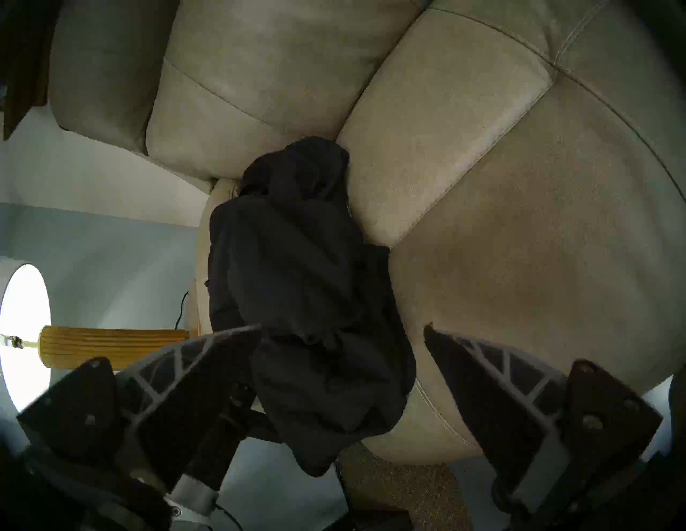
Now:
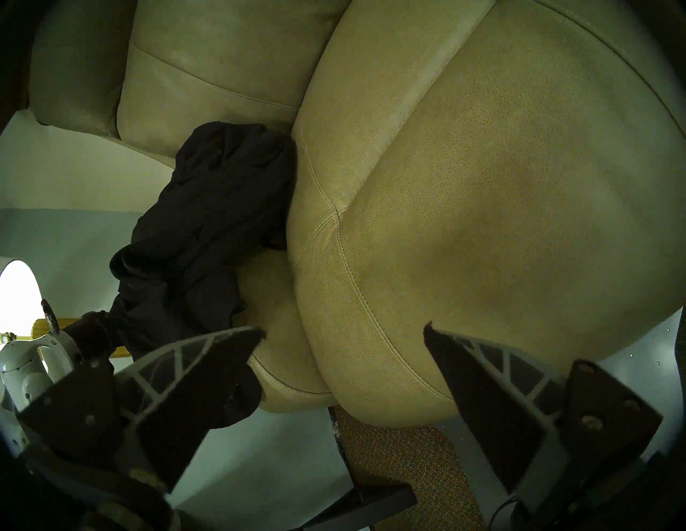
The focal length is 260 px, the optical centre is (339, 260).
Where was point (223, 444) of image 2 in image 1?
hidden
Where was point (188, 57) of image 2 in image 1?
[229, 87]
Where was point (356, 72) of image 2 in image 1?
[402, 128]
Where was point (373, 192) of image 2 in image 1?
[416, 250]
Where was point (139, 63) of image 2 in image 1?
[175, 83]
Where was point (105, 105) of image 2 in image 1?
[135, 120]
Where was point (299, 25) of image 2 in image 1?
[342, 67]
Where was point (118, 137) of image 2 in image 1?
[145, 153]
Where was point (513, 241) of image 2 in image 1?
[554, 322]
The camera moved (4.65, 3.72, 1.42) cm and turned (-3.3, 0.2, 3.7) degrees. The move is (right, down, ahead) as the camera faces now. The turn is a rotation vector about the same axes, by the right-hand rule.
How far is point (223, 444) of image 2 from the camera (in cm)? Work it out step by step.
In image 1: hidden, so can't triangulate
Depth by eye ≈ 92.2 cm
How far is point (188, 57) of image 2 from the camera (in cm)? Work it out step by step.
In image 1: (229, 87)
Lens distortion: too large to triangulate
Depth by eye ≈ 36.7 cm
